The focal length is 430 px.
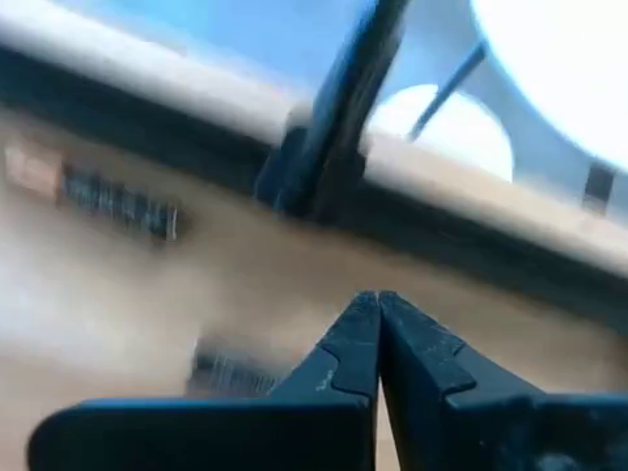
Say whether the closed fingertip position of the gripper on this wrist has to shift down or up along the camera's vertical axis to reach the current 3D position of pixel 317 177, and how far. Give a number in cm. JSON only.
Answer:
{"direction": "up", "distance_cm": 3.3}

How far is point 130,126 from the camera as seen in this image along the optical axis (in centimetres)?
12.1

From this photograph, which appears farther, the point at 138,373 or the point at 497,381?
the point at 138,373

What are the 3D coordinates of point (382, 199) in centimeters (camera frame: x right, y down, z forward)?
(2.0, -1.0, 11.9)

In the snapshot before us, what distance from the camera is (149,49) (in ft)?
0.41

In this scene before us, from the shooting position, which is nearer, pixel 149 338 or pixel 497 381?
pixel 497 381

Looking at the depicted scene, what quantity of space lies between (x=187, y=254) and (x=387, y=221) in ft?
0.20

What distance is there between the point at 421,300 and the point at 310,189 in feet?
0.18

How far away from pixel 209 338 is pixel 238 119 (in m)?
0.07

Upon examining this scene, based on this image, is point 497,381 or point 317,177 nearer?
point 497,381

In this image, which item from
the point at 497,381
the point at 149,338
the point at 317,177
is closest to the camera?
the point at 497,381

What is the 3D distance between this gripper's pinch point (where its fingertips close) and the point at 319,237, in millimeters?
37

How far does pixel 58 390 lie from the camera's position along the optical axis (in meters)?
0.13

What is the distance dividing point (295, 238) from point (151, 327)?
0.166 ft

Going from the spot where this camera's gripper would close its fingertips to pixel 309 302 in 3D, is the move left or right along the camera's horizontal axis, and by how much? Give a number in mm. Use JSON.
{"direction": "left", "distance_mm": 19}

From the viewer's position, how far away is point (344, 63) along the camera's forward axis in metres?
0.10

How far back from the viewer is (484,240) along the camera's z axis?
122 mm

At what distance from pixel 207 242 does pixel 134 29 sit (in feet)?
0.22

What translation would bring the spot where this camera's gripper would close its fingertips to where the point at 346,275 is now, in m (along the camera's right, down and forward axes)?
(-0.007, -0.006, 0.028)

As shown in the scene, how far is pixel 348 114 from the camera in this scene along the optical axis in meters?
0.10

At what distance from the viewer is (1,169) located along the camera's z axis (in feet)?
0.43

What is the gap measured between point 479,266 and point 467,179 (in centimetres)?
2.6

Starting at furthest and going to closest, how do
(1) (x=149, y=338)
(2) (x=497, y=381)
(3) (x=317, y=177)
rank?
(1) (x=149, y=338) → (3) (x=317, y=177) → (2) (x=497, y=381)

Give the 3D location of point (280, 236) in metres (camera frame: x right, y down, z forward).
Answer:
(-0.010, 0.000, 0.136)

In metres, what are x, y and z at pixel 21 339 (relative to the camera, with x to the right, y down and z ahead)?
(-0.084, 0.030, 0.127)

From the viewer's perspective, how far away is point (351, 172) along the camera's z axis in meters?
0.11

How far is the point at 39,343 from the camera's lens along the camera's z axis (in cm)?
12.8
